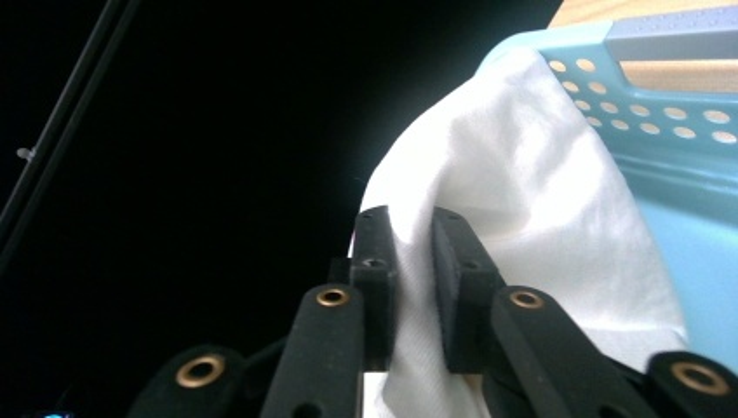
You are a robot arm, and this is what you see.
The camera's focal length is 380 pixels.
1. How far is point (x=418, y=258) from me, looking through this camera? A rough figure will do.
9cm.
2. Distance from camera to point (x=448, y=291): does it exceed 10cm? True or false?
False.
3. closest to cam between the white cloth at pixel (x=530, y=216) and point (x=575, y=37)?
The white cloth at pixel (x=530, y=216).
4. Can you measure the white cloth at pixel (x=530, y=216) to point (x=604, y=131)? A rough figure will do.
12cm.
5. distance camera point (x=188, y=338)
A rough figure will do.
87cm.
